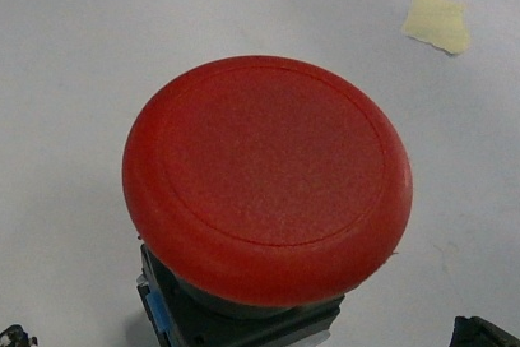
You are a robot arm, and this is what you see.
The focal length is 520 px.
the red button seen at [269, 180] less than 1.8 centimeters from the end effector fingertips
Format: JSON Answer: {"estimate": false}
